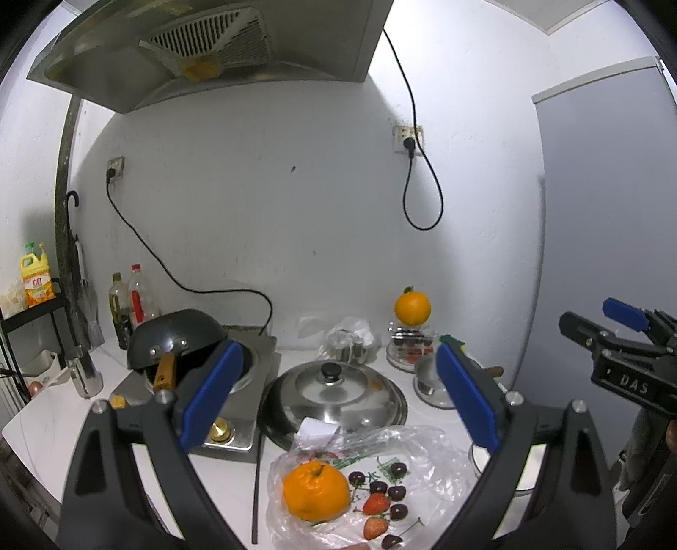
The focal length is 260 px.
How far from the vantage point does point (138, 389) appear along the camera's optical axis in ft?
1.216

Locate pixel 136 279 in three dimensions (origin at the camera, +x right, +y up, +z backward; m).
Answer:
(-0.620, -0.017, -0.623)

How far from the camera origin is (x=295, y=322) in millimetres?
762

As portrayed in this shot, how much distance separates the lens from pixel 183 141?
0.628 metres

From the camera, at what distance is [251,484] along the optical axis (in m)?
0.295

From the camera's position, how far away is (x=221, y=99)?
610 mm

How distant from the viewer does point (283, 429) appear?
41.6cm

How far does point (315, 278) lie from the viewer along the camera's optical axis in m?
0.740

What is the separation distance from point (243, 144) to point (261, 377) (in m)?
0.618

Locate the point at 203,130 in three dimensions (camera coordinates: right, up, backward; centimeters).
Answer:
(-40.9, 43.6, -62.7)

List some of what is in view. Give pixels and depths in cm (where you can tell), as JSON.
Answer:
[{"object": "big steel lid", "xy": [334, 394], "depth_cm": 46.8}, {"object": "clear plastic bag", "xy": [423, 461]}]

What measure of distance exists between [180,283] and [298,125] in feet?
1.958

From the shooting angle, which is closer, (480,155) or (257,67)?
(257,67)

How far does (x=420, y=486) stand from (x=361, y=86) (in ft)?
3.172

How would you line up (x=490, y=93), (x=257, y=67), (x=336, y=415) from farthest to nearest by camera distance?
1. (x=490, y=93)
2. (x=257, y=67)
3. (x=336, y=415)

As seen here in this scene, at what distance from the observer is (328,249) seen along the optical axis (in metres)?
0.726

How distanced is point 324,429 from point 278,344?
43.8 centimetres

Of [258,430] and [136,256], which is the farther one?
[136,256]
